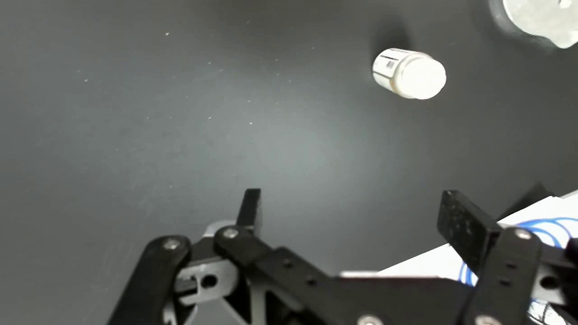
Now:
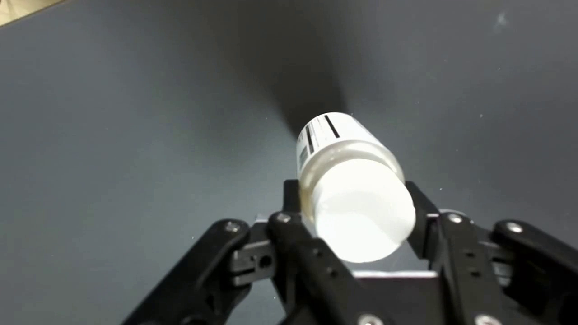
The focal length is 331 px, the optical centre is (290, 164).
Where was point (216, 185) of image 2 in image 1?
[79, 29]
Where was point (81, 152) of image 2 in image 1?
out of view
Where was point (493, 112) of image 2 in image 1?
out of view
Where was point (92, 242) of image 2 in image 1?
[3, 79]
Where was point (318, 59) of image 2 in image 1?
out of view
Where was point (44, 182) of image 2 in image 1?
out of view
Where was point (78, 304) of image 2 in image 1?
[5, 130]
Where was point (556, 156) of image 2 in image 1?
out of view
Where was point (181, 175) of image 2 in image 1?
[53, 22]
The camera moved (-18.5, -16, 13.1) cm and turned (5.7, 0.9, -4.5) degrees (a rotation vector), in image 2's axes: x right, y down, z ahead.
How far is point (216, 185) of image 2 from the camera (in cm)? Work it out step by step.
Same point in image 1: (79, 29)
Lens distortion: small
Corrected for the turn = (79, 29) rotated by (-5.7, -0.9, 4.5) degrees = (89, 49)
Parallax in y = 49 - 185 = -136 px
Pixels from centre = 49 - 164 = -115 px
Depth = (focal length × move down - pixels from centre × move ahead) / parallax = (331 × (-16) - (-115) × 13.1) / (-136) = (-5296 - (-1506.5)) / (-136) = -3789.5 / (-136) = 27.9 cm
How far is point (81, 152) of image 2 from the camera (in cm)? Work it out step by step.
Same point in image 1: out of view, so can't triangulate
Depth by eye ≈ 25.9 cm
